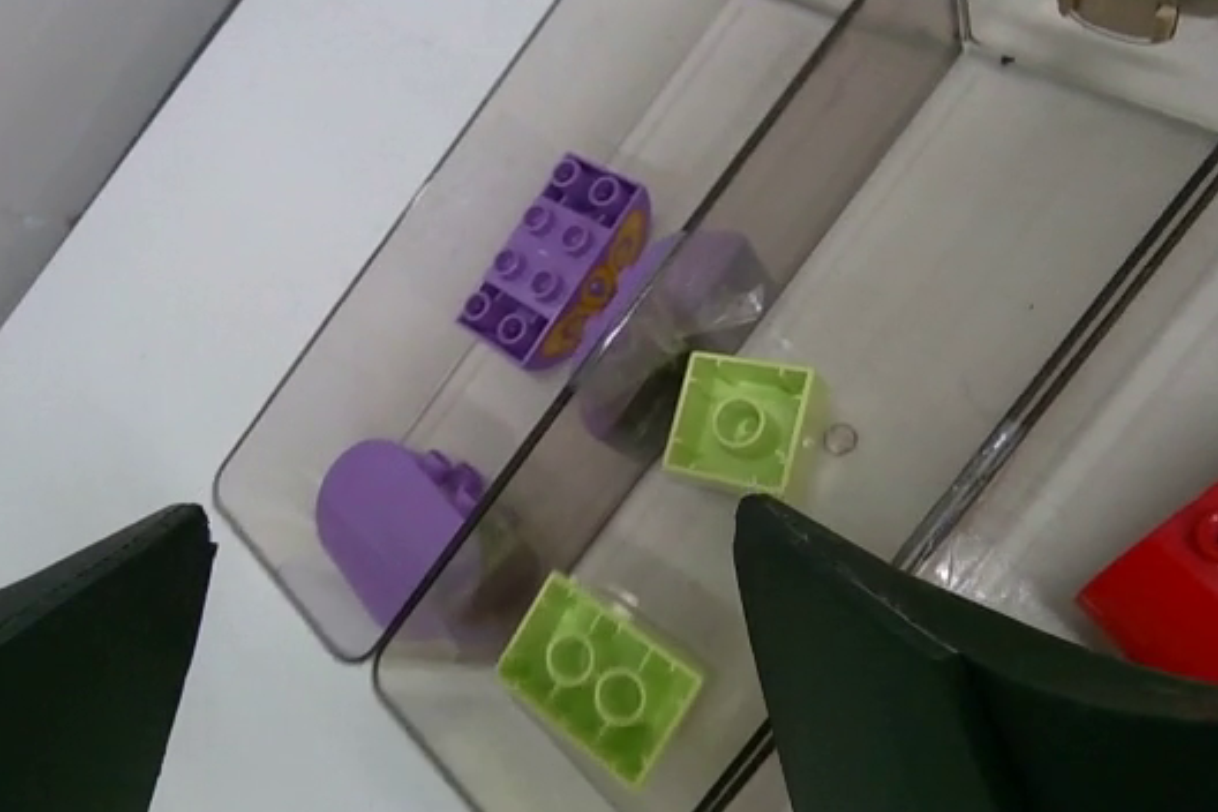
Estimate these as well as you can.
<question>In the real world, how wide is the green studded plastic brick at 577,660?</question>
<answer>Approximately 31 mm</answer>
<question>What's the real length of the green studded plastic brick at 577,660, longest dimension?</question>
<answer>Approximately 45 mm</answer>
